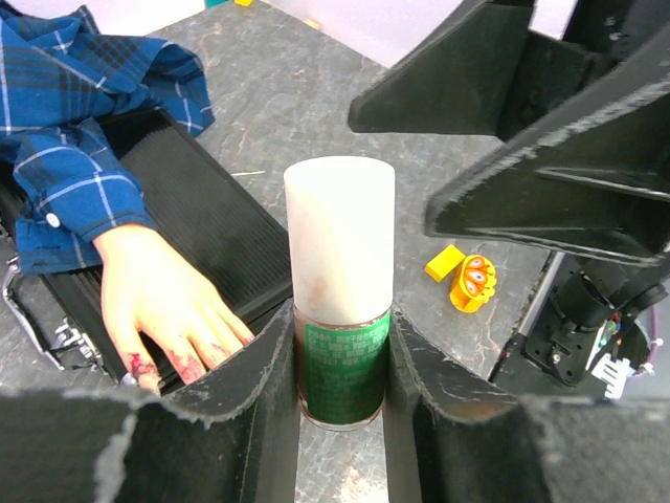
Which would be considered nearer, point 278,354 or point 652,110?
point 278,354

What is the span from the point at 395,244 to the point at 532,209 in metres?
0.428

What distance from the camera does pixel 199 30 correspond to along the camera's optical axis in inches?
29.97

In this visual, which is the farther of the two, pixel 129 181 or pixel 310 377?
pixel 129 181

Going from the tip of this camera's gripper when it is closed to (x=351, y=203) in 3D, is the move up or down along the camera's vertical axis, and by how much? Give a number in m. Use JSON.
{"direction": "up", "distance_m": 0.028}

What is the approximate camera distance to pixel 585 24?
18.2 cm

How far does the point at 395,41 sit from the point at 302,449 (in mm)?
683

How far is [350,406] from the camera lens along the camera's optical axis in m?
0.108

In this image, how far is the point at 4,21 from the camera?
40.9 cm

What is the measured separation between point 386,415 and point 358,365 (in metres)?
0.029

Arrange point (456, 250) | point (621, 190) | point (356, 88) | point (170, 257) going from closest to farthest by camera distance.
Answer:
point (621, 190)
point (170, 257)
point (456, 250)
point (356, 88)

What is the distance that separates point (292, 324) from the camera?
12.0 centimetres

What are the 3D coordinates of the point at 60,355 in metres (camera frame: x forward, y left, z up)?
(0.423, 0.254, -0.096)

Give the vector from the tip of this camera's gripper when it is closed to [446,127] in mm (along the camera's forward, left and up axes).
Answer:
(64, -50, 78)

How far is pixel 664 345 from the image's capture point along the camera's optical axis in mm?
542

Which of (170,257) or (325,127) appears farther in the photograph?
(325,127)

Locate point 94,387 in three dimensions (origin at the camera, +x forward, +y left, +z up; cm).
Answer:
(41.4, 21.7, -12.3)

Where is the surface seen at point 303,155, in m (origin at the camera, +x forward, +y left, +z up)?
(0.629, 0.044, 0.133)

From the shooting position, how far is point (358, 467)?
1.342 feet

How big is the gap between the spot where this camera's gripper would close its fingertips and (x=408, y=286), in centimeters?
39.3

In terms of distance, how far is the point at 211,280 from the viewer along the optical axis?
0.418 metres

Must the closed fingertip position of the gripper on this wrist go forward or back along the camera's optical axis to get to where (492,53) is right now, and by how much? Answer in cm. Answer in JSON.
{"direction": "forward", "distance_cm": 4.8}

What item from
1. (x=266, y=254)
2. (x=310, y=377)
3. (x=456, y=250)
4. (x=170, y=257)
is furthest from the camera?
(x=456, y=250)

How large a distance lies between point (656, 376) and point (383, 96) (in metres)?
0.524

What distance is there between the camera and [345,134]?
2.199 feet

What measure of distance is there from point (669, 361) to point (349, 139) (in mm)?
503

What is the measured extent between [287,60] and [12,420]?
795 mm
